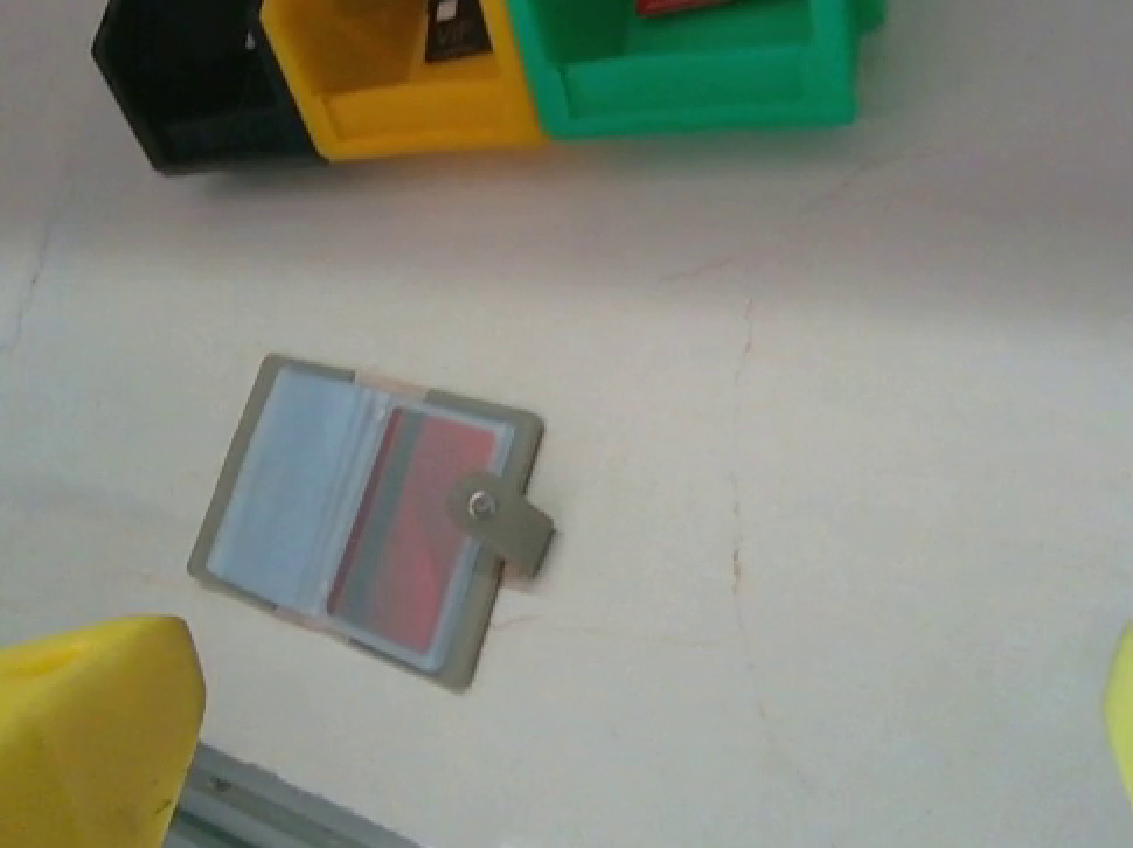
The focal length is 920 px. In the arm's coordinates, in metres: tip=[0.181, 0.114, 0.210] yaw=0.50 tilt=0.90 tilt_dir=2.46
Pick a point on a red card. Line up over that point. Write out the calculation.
Red card: at (423, 512)
Going straight down, the gripper lands at: (948, 667)
Error right in the picture ~ -0.190 m
Error up in the picture ~ 0.056 m
Picture right, in the arm's axes = (cos(yaw), sin(yaw)) = (cos(0.50), sin(0.50)) = (0.878, 0.479)
Picture up, in the arm's axes = (-sin(yaw), cos(yaw)) = (-0.479, 0.878)
Move = error right * picture right + error up * picture up = -0.190 * (0.878, 0.479) + 0.056 * (-0.479, 0.878) = (-0.194, -0.042) m
Target = tip + move = (0.181, 0.114) + (-0.194, -0.042) = (-0.013, 0.072) m
Length of the move = sqrt((-0.194)**2 + (-0.042)**2) = 0.198 m
Lined up before moving (within 0.02 m)? 0.198 >= 0.02, so no
